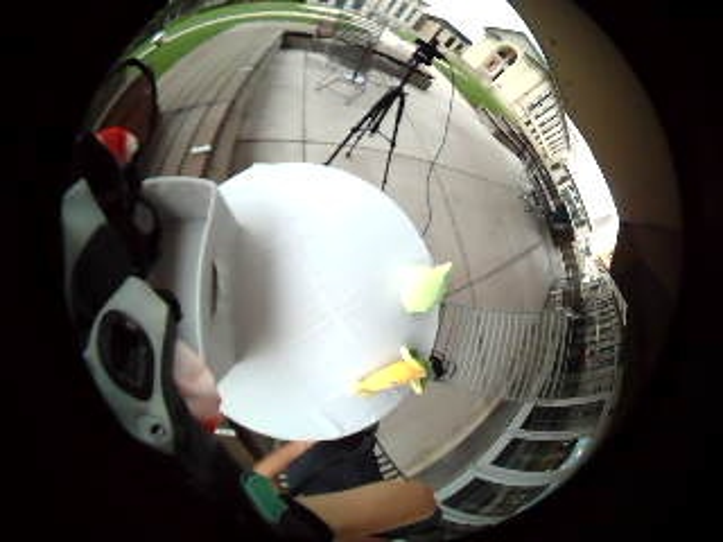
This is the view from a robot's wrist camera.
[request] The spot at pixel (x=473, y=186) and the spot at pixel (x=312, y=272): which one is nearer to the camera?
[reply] the spot at pixel (x=312, y=272)
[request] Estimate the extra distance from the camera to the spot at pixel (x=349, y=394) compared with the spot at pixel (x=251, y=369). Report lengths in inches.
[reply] 2.7 in
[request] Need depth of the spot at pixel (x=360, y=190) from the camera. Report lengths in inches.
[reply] 20.0 in
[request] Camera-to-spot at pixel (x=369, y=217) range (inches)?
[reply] 19.7 in
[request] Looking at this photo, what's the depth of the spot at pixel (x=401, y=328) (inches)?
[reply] 18.1 in
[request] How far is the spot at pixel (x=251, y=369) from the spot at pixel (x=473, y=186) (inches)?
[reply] 119.3 in
